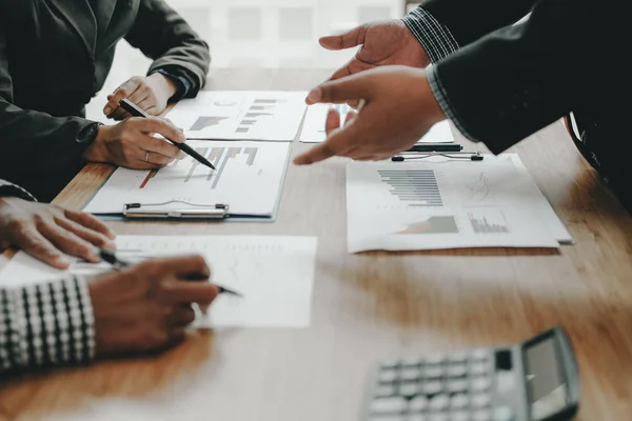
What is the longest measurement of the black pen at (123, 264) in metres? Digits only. 0.135
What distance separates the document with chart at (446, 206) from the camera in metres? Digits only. 1.062
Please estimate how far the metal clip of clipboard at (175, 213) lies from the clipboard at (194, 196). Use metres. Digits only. 0.053
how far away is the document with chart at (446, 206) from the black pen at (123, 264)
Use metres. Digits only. 0.333
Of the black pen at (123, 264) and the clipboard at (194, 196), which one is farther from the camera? clipboard
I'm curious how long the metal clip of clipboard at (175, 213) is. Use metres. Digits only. 0.106
